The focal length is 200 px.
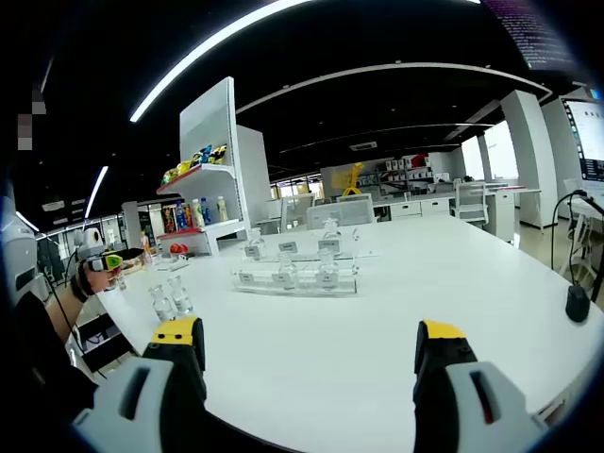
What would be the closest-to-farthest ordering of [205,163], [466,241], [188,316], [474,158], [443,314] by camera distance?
[443,314] < [188,316] < [466,241] < [205,163] < [474,158]

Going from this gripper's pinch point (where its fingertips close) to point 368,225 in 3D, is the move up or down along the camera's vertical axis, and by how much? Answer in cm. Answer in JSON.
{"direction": "up", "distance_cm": 7.0}

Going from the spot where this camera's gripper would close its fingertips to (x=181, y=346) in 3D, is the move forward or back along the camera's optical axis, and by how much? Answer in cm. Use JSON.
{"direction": "back", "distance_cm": 5.9}

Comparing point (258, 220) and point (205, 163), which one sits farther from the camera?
point (258, 220)

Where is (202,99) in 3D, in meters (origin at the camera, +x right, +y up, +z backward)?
(-0.956, 1.135, -1.303)

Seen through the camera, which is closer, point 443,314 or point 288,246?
point 443,314

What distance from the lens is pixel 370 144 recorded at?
5.34 metres

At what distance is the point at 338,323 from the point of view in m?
0.32

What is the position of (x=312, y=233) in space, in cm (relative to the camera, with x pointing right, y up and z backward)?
(1.6, -3.8, -123.2)

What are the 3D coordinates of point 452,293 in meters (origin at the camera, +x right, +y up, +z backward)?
(0.278, -0.128, -0.301)

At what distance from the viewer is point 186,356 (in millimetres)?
64

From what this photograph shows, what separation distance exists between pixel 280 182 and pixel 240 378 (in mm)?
5861

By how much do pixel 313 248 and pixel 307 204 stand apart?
1.46m

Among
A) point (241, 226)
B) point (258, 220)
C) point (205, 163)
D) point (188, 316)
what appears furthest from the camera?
point (258, 220)

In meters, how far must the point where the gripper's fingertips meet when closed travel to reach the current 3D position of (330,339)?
0.19

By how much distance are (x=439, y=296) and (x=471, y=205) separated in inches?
97.10

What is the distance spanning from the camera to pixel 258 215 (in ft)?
11.27

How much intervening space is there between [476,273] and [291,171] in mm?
6040

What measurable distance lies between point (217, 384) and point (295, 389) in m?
0.11

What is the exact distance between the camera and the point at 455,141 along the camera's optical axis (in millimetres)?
4725

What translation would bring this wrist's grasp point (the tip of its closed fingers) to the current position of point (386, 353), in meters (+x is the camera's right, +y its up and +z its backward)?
(0.092, -0.115, -0.088)

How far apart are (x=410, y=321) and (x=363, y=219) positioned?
41.65 inches

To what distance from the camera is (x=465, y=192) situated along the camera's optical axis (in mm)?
1935

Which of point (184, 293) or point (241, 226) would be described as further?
point (241, 226)

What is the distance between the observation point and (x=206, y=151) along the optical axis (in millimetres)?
1117

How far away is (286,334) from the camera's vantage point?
0.994 feet

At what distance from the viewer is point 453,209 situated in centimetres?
206.0
